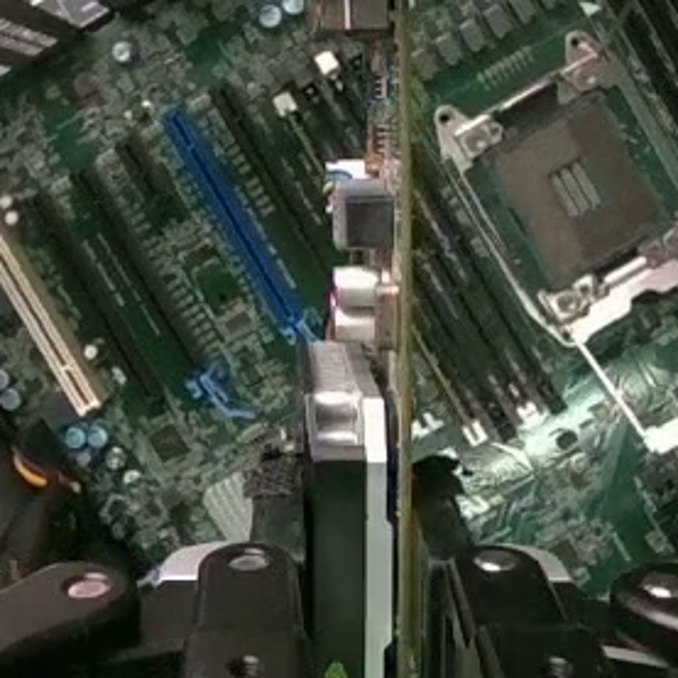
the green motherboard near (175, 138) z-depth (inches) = 14.1
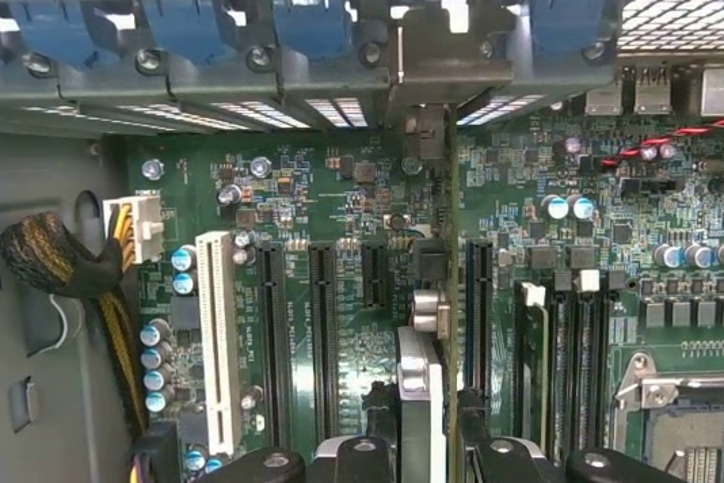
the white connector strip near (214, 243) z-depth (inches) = 7.7
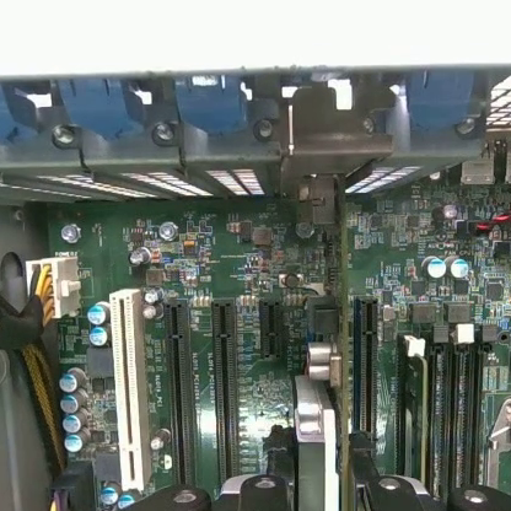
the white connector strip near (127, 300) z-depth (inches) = 7.7
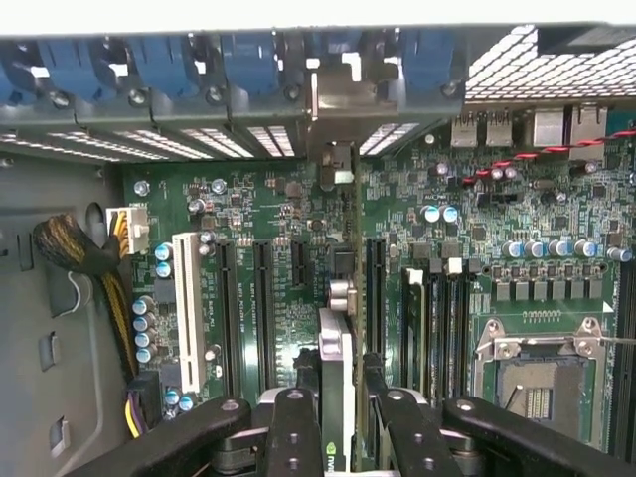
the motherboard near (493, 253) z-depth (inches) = 8.6
